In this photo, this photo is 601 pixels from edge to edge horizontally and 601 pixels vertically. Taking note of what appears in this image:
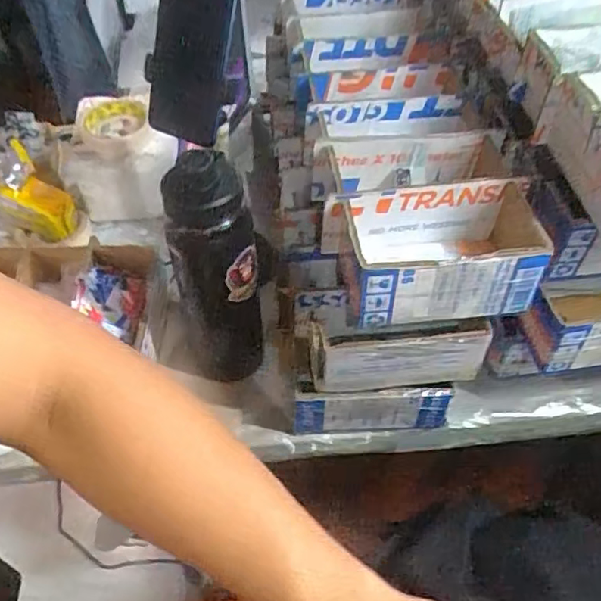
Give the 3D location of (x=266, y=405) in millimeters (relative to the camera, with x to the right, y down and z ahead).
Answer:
(-37, 115, 637)

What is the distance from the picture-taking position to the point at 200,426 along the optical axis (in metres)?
0.321

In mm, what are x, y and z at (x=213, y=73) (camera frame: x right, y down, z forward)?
(-98, -254, 653)

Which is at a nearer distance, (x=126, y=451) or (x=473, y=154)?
(x=126, y=451)

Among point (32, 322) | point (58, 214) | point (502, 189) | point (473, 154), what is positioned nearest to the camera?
point (32, 322)

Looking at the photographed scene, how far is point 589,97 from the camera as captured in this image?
1.498ft

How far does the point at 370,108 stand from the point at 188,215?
23.3 cm

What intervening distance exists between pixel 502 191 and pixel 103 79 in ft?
4.410

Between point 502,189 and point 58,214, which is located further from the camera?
point 58,214

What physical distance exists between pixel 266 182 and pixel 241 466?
1.525ft

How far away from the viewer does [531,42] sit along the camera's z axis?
51.8 cm

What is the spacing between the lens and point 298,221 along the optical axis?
60.6 centimetres

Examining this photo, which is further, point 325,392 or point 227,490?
point 325,392

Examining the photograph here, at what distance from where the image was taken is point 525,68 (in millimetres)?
543

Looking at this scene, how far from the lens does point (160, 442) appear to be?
0.312 meters

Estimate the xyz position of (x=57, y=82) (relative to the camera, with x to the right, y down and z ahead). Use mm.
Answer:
(-697, -625, 1675)

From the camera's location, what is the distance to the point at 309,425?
59.4cm

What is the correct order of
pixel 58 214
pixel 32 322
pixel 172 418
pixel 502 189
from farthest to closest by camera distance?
pixel 58 214
pixel 502 189
pixel 172 418
pixel 32 322

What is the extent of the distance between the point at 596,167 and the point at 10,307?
1.382ft

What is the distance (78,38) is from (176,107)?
1.014 m

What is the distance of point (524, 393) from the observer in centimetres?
63.9

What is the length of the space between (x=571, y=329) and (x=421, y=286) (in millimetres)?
162

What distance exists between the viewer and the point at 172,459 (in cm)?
31.3
